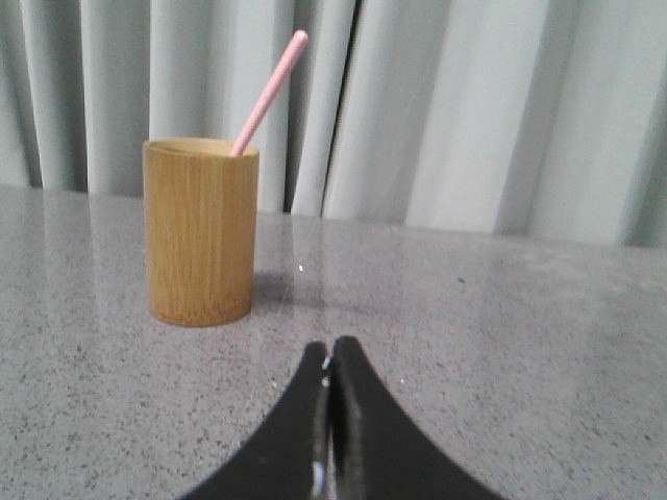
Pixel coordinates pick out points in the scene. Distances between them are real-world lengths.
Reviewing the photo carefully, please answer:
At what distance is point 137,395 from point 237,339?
8.5cm

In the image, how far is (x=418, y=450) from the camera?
0.237ft

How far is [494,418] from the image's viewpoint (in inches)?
12.06

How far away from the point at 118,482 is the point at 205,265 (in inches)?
6.08

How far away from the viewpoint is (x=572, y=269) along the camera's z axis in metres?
0.58

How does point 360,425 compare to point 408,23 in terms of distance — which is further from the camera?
point 408,23

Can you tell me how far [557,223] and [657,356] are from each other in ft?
1.11

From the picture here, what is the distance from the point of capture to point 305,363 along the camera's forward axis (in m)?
0.10

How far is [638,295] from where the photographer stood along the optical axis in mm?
526

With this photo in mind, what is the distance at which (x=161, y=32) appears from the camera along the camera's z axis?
0.64 meters

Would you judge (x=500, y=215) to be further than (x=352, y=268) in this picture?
Yes

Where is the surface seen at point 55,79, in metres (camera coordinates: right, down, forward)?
(-0.364, -0.210, 0.687)

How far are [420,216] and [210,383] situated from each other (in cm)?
48.4

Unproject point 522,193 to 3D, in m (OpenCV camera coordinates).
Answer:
(0.262, -0.061, 0.703)

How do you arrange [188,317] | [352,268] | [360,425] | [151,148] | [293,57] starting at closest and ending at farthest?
[360,425] → [293,57] → [151,148] → [188,317] → [352,268]

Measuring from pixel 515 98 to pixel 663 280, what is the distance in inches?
10.64

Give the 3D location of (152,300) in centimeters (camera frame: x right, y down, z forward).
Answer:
(-13.2, 4.7, 38.3)

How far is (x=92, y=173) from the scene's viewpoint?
2.353ft

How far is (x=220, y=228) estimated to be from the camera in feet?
1.16

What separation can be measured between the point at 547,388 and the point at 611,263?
0.35 metres

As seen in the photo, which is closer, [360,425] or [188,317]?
[360,425]

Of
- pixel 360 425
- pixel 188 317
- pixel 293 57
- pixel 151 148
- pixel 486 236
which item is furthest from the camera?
pixel 486 236

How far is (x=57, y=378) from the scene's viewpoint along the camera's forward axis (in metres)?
0.30
